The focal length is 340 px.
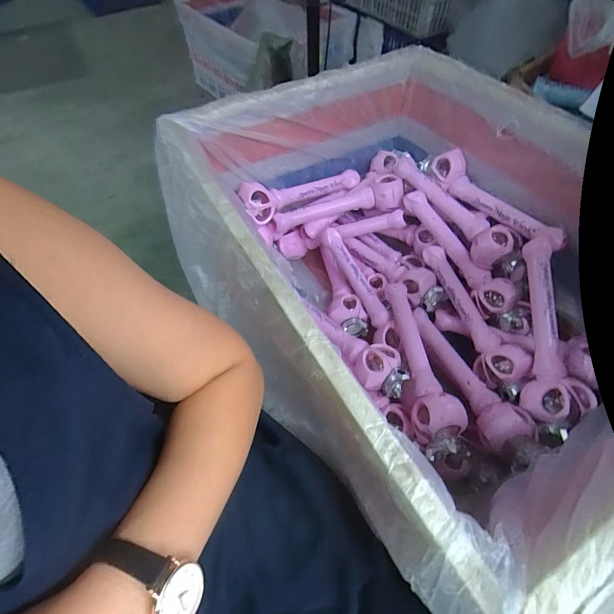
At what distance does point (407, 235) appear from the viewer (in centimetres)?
89.0

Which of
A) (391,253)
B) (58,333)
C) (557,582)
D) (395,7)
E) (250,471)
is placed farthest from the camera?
(395,7)

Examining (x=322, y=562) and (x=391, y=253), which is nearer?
(x=322, y=562)

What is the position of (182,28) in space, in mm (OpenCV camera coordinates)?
(-584, -1307, 1606)

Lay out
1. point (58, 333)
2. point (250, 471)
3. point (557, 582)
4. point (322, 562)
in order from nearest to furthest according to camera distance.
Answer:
point (58, 333) < point (557, 582) < point (322, 562) < point (250, 471)

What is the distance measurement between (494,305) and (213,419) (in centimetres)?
66.5

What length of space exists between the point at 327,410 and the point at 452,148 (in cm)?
70.7

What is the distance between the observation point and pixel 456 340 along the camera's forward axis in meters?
0.816

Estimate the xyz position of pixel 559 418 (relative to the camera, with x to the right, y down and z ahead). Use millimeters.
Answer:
(429, 189, 581)

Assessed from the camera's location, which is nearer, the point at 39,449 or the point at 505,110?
the point at 39,449

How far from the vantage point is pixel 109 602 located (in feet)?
0.568

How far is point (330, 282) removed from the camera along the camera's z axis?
0.859 m

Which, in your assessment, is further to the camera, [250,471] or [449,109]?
[449,109]

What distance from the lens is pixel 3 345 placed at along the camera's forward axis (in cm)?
14.5

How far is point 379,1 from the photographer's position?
1420 millimetres

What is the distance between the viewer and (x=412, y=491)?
29.3 centimetres

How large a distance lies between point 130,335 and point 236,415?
0.354 feet

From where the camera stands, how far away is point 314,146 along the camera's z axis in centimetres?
79.1

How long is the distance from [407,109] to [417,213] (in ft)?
0.923

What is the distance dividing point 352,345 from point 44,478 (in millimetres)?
593

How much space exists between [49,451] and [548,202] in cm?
82.4

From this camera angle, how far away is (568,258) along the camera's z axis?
2.243ft

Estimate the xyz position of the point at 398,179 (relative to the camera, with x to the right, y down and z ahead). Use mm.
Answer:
(219, -307, 822)
